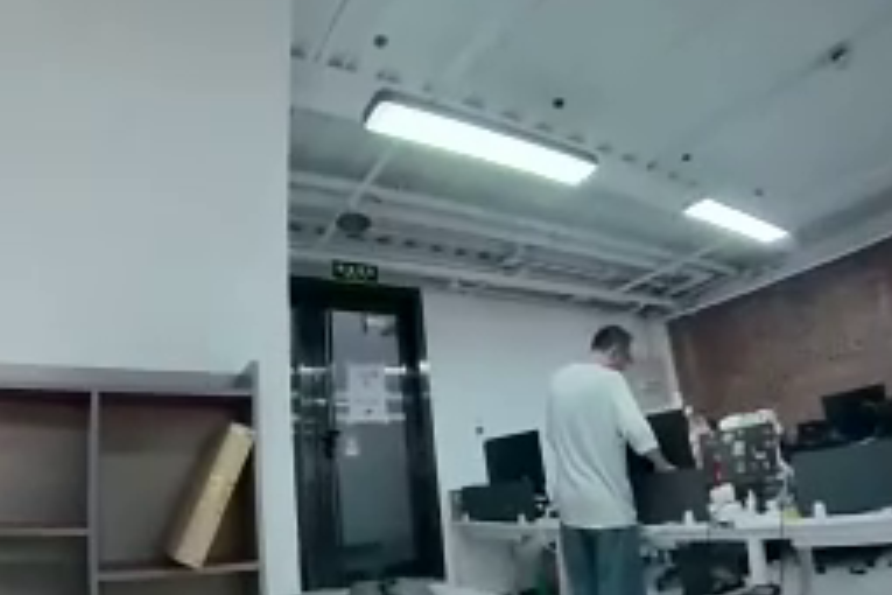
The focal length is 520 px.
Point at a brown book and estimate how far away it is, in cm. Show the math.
Pixel: (218, 474)
Edge pixels: (183, 561), (238, 425)
Size in the image = sqrt((238 - 183)^2 + (561 - 425)^2) = 147 px
Actual size: about 22.1 cm
Distance from the camera = focal length * actual size / size in the image = 520 * 22.1 / 147 = 78.2 cm
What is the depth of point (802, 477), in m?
1.682
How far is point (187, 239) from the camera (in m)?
1.008
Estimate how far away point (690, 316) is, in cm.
517.4
